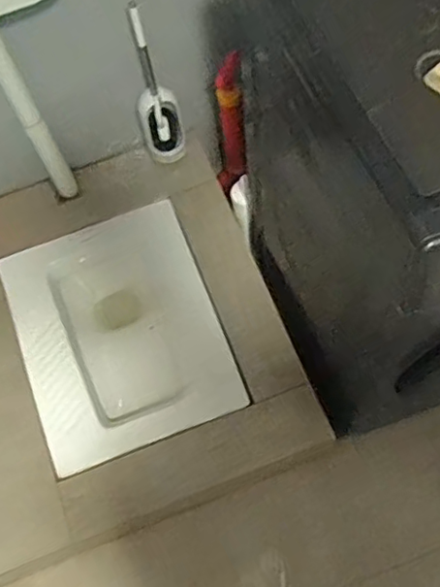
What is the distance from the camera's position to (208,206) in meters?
1.521

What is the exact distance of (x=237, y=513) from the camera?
126.9cm

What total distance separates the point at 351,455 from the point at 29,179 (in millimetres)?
1062

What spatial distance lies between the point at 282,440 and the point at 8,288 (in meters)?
0.765

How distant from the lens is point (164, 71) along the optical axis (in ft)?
5.310

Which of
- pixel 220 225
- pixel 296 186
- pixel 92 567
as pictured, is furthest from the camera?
pixel 220 225

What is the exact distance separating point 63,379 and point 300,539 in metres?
0.628

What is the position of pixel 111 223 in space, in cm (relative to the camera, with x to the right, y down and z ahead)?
(-28.1, -18.1, 157.9)

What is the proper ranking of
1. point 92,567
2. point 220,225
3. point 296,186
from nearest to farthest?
point 296,186, point 92,567, point 220,225

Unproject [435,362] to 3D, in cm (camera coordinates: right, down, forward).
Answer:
(36.1, 11.5, 99.7)

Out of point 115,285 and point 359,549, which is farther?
point 115,285

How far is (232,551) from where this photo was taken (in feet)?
4.097

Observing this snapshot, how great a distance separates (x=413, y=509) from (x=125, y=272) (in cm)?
91.1

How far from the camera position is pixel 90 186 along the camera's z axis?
165.5cm

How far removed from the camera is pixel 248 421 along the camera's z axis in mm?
1306

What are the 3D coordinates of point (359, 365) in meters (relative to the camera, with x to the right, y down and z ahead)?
(0.258, 0.133, 1.106)

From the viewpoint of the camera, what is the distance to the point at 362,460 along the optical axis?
1.316 m

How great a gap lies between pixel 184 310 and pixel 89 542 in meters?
0.566

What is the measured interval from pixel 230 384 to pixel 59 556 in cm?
51.5

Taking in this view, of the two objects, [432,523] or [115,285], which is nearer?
[432,523]

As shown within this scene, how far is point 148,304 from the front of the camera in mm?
1553

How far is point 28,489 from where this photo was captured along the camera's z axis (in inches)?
50.51

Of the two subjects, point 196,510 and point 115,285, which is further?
point 115,285
